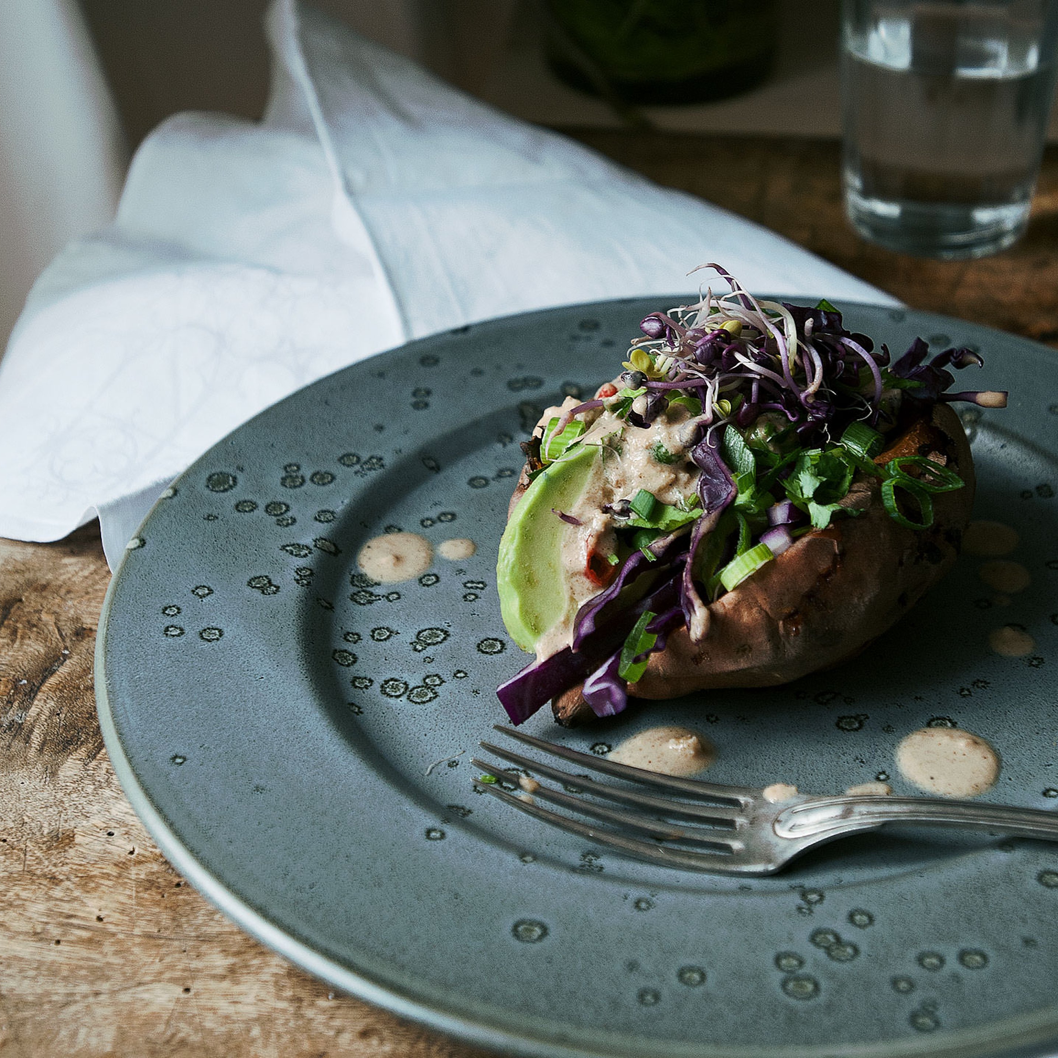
Question: How far into the scene is the oven-baked sweet potato at column 730, row 507, counting from the camera? A rough figure will do.
Answer: 0.41 m

Question: Estimate how far from the lens the fork tines is. A rough figure will do.
Answer: 0.39 m

Question: Taking depth into account, what's the distance between the oven-baked sweet potato at column 730, row 507 and the sauce droplet at column 666, row 751? A rough figure will do.
Answer: 0.05 m

Question: Please tell me the depth of the sauce droplet at column 666, row 751 as seen from the camera. A rough figure will do.
Answer: 0.40 m

Question: Which has the lower depth value, the spot at column 531, row 702 or the spot at column 297, row 427?
Answer: the spot at column 531, row 702

